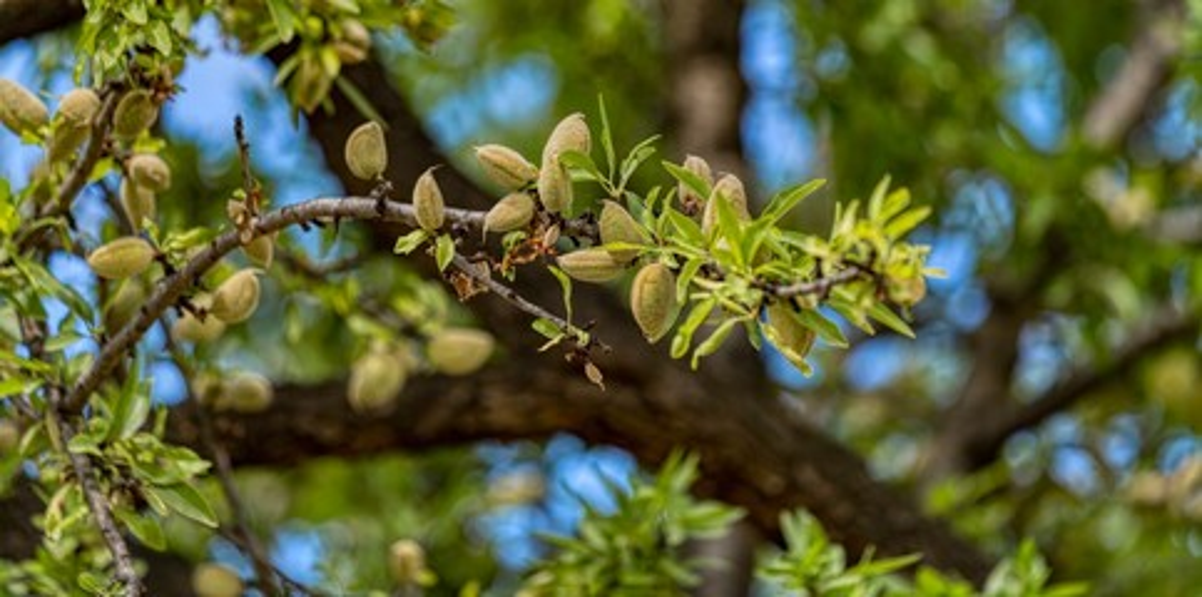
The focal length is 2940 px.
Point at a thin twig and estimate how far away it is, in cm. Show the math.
Position in the image: (521, 302)
Opposite edges: (451, 259), (608, 349)
Size in the image = √((608 − 451)² + (349 − 259)²) = 181 px
Real size ≈ 8.0 cm
Depth = focal length × real size ÷ size in the image = 2940 × 8.0 ÷ 181 = 129.9 cm
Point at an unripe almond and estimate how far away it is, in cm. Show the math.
Position in the image: (653, 299)
Opposite edges: (653, 342), (658, 262)
Size in the image = √((658 − 653)² + (342 − 262)²) = 80 px
Real size ≈ 3.5 cm
Depth = focal length × real size ÷ size in the image = 2940 × 3.5 ÷ 80 = 128.6 cm
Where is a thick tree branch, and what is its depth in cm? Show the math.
Position in the image: (613, 416)
Opposite edges: (180, 424), (986, 565)
Size in the image = √((986 − 180)² + (565 − 424)²) = 818 px
Real size ≈ 60.3 cm
Depth = focal length × real size ÷ size in the image = 2940 × 60.3 ÷ 818 = 216.7 cm
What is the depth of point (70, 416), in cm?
148.1
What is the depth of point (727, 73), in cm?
268.5
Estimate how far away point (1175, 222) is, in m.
2.722
